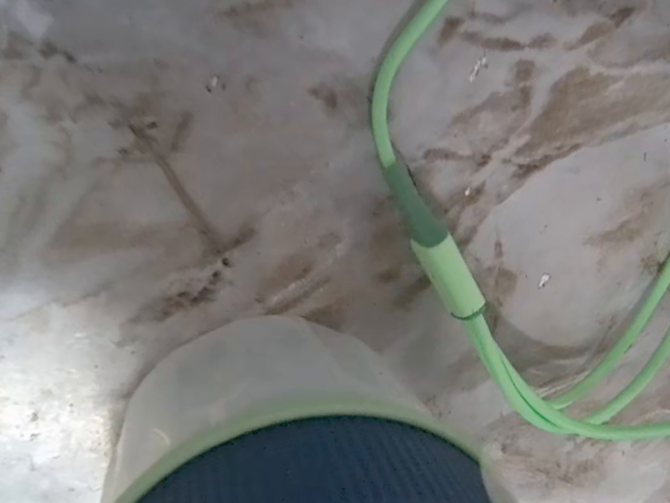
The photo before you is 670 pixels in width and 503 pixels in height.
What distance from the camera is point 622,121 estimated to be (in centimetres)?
17.6

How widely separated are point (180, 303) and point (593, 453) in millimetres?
145

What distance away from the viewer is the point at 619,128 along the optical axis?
0.176m

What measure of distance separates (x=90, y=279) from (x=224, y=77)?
5.3cm

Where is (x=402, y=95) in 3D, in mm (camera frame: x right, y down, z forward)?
(16, -34, 158)

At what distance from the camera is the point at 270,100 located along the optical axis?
0.149 metres

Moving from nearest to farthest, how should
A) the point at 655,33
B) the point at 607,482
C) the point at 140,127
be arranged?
1. the point at 140,127
2. the point at 655,33
3. the point at 607,482

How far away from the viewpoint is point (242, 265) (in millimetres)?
156

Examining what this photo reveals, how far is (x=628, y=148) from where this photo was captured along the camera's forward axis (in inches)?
7.04

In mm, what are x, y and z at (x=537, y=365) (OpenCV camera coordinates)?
(62, 34, 188)

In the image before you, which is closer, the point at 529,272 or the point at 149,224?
the point at 149,224

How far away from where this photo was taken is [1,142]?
136mm

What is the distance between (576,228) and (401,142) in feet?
0.194

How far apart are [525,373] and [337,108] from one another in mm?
94

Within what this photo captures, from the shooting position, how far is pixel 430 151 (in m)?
0.163

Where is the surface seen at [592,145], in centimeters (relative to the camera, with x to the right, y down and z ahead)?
(7.0, -2.5, 17.5)

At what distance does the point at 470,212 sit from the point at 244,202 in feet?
0.198

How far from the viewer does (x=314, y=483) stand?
0.080 meters

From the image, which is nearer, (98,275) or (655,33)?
(98,275)

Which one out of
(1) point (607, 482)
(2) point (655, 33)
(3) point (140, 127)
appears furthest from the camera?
(1) point (607, 482)

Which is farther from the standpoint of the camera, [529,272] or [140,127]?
[529,272]

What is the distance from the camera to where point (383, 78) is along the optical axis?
0.153m
